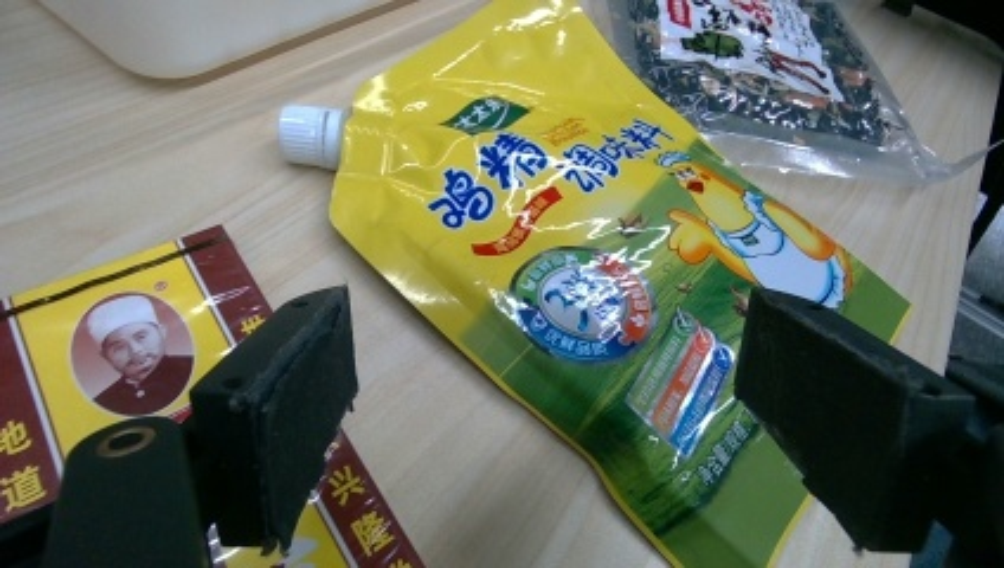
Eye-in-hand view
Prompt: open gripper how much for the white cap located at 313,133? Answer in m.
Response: approx. 0.020 m

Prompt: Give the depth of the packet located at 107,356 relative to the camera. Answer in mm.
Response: approx. 111 mm

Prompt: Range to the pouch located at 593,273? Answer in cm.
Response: approx. 15.5 cm

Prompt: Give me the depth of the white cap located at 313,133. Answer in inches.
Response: approx. 6.8 in

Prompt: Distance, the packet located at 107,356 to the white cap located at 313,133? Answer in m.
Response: approx. 0.093 m

